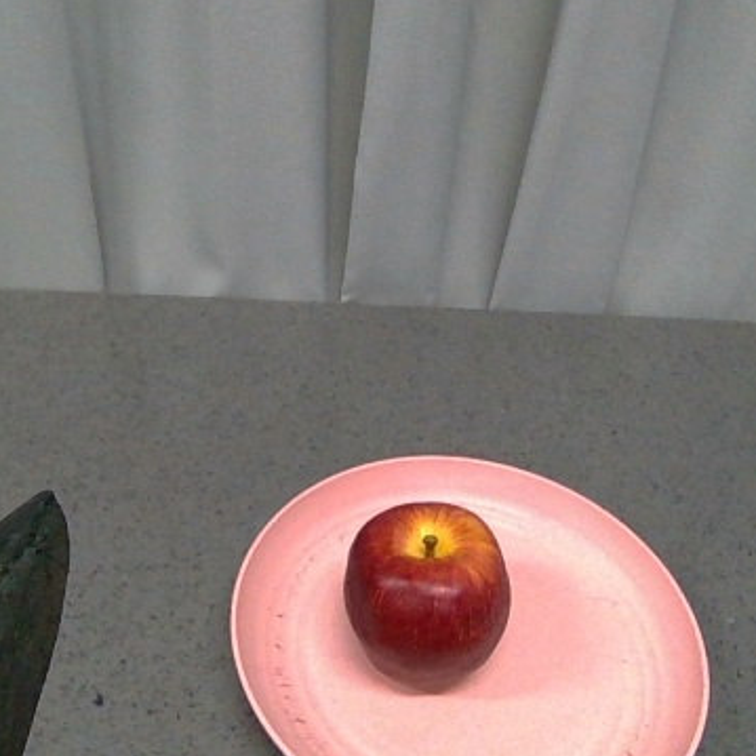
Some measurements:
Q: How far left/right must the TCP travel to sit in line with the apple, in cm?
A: Right: 3.2 cm.
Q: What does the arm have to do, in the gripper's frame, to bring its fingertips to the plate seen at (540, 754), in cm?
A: Right: 8.3 cm / down: 27.1 cm / forward: 15.8 cm.
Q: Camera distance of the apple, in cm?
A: ~36.5 cm.
